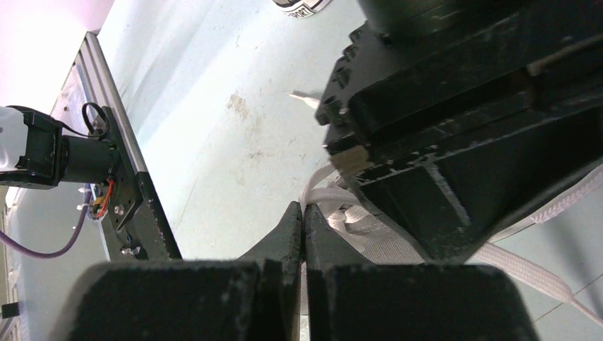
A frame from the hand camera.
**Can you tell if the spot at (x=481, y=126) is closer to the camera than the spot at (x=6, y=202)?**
Yes.

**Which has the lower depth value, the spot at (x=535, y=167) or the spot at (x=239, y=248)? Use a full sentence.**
Checking the spot at (x=535, y=167) against the spot at (x=239, y=248), the one with less depth is the spot at (x=535, y=167).

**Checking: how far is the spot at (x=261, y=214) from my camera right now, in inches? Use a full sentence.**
The spot at (x=261, y=214) appears at a camera distance of 11.0 inches.

